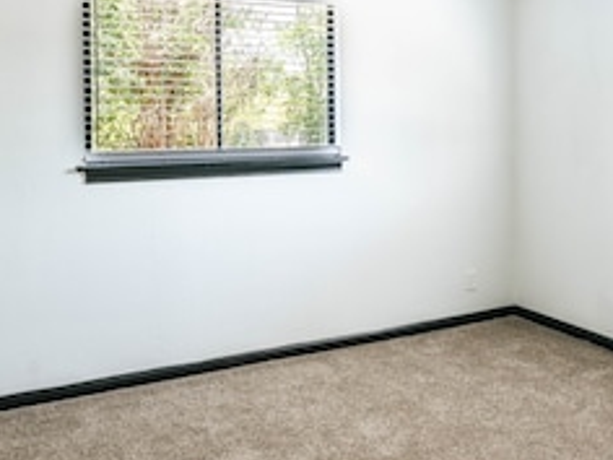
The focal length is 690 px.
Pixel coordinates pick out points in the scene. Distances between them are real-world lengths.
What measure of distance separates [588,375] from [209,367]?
1958 mm

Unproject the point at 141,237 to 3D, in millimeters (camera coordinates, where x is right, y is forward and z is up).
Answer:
(-821, 3557, -15)

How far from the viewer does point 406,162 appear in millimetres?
4215

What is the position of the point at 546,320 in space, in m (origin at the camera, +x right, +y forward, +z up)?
(1.52, 4.46, -0.54)

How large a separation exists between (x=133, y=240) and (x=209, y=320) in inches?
23.7

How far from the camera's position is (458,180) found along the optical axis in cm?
440

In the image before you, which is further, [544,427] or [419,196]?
[419,196]

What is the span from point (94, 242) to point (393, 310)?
5.98ft

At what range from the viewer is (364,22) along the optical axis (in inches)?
156

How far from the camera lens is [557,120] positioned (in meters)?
4.18

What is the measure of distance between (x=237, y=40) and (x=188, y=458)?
80.3 inches

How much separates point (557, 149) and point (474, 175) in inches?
21.2

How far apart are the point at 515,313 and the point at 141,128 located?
273cm

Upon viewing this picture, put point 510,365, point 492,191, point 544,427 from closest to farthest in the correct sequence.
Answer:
point 544,427 < point 510,365 < point 492,191

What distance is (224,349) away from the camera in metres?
3.86

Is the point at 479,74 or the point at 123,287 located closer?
the point at 123,287

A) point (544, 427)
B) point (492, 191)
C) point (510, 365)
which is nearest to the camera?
point (544, 427)

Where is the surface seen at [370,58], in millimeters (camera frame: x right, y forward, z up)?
(383, 4005, 1032)

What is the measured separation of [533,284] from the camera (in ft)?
14.9

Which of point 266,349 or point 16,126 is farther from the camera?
point 266,349

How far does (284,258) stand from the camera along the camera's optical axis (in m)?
3.93

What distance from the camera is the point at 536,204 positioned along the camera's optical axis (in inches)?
175

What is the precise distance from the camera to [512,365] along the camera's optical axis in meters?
3.82
